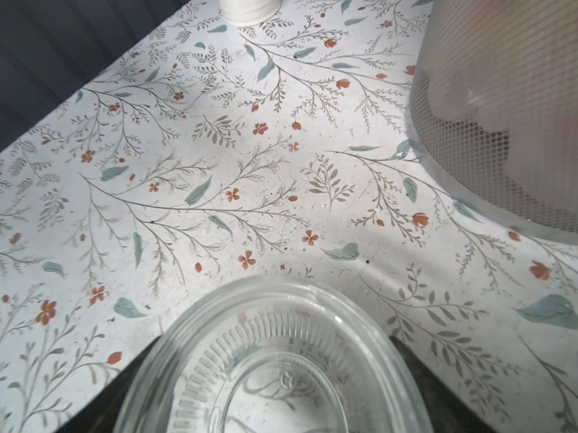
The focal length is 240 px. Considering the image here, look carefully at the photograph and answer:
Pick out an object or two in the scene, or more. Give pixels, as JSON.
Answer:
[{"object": "clear glass jar", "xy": [274, 363]}]

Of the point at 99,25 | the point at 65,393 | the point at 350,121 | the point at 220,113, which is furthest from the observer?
the point at 99,25

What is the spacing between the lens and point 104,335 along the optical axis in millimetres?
187

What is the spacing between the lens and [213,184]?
0.784 ft

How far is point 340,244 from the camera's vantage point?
7.79 inches

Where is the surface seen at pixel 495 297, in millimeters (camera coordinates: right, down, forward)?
(138, 51, 170)

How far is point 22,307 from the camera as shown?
8.11 inches

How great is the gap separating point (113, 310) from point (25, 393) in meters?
0.077

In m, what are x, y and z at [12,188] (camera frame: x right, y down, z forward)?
(-0.327, -0.031, 0.272)

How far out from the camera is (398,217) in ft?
0.663

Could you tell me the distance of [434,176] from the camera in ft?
0.692

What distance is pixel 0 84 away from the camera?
31.5 centimetres

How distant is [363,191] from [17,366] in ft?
1.022

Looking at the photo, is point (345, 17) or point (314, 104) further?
point (345, 17)

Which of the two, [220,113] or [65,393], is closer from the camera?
[65,393]

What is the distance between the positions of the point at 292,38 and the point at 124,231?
308mm

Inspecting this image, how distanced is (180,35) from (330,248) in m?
0.393

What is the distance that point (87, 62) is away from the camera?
0.378 m
